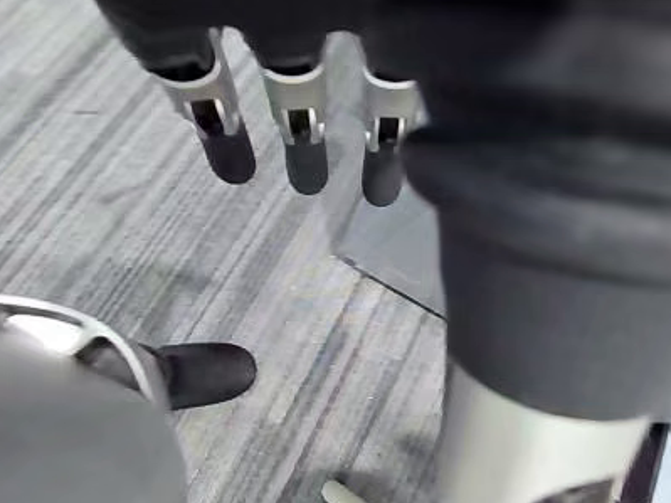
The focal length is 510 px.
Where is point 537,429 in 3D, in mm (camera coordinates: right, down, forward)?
(26, 23, 63)

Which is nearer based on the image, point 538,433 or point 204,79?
point 538,433

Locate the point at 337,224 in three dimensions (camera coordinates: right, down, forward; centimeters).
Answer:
(0.3, -3.3, 65.7)

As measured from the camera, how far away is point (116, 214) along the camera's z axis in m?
0.596

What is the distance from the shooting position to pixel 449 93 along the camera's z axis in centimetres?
5.3

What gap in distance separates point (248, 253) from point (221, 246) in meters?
0.031

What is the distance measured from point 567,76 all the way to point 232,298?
0.576 metres

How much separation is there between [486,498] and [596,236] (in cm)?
5.0

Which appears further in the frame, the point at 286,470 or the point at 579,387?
the point at 286,470

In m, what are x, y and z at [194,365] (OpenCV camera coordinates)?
(-0.139, 0.114, 0.511)

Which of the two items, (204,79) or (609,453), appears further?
(204,79)

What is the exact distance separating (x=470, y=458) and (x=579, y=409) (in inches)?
0.80

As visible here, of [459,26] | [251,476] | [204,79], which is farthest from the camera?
[251,476]

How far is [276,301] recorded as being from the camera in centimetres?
60.9

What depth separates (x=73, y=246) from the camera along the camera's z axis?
22.67 inches

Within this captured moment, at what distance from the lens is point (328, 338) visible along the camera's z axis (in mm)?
611

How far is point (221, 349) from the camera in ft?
1.800

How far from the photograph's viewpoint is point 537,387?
0.060m

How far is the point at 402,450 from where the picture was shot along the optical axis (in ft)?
1.948

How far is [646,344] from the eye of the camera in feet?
0.173

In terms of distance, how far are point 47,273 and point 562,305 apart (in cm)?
60.4

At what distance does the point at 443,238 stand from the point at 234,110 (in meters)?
0.109

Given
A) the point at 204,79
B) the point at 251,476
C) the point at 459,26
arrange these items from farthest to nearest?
1. the point at 251,476
2. the point at 204,79
3. the point at 459,26
